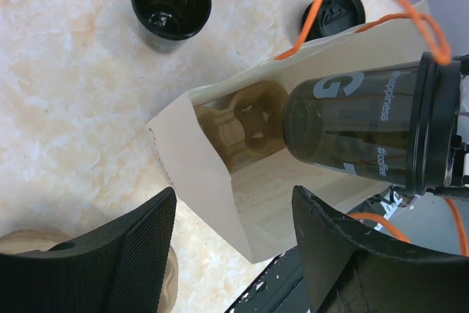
(1) In this picture, the black cup located at 172,19 is left of the gripper or right?
Solution: Left
(2) How far does the TCP still need to travel forward to reach the level of the black cup located at 172,19 in millimetres?
Solution: 317 millimetres
